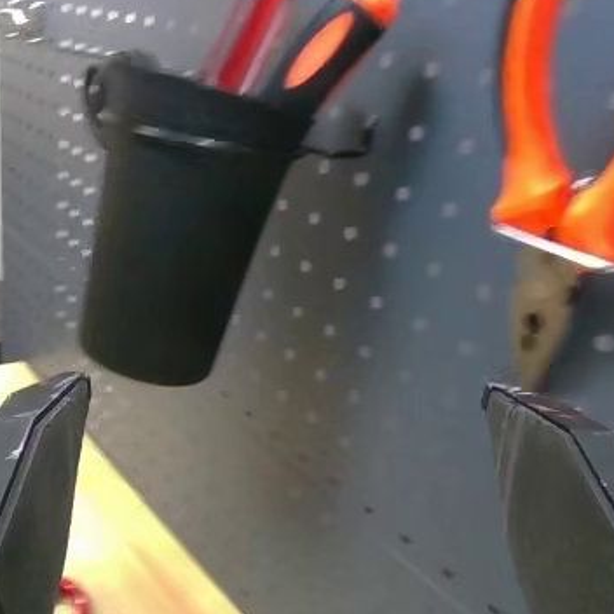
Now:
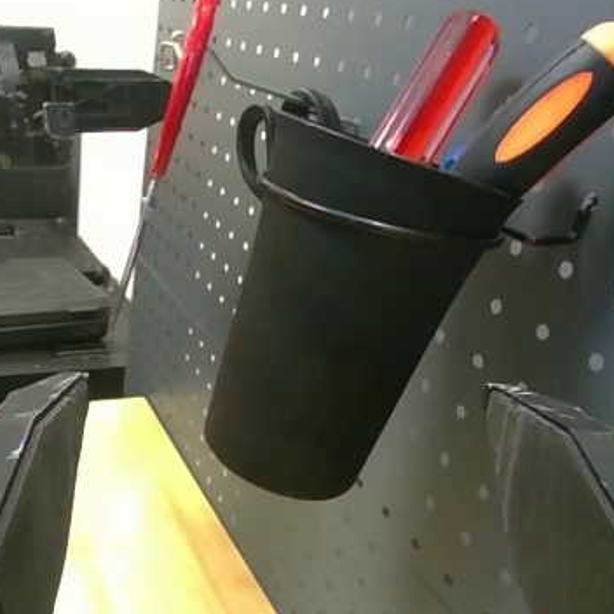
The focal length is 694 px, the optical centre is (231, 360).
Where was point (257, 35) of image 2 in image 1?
[92, 1]
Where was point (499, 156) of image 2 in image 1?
[288, 83]
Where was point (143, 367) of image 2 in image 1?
[19, 333]
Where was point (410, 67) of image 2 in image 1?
[227, 21]
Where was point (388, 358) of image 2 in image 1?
[223, 257]
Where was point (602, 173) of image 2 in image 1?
[378, 98]
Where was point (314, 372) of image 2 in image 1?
[165, 273]
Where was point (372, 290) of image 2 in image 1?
[203, 199]
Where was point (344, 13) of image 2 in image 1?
out of view
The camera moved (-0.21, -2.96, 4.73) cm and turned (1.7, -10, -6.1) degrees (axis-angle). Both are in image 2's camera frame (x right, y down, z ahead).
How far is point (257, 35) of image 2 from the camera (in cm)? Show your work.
In image 1: (92, 1)
Lens distortion: small
Corrected for the turn = (92, 1) rotated by (-1.7, 10, 6.1) degrees = (252, 26)
Parallax in y = 26 - 35 = -9 px, too small to triangulate
Estimated depth: about 43.8 cm
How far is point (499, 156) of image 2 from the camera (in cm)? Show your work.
In image 1: (288, 83)
Lens distortion: small
Corrected for the turn = (288, 83) rotated by (-1.7, 10, 6.1) degrees = (441, 112)
Parallax in x = 441 - 499 = -58 px
Pixels from centre = 441 - 231 = 210 px
Depth = (focal length * move right - pixels from centre * move ahead) / parallax = (694 * (-0.21) - 210 * 4.73) / (-58) = (-145.74 - 993.3) / (-58) = -1139.04 / (-58) = 19.6 cm
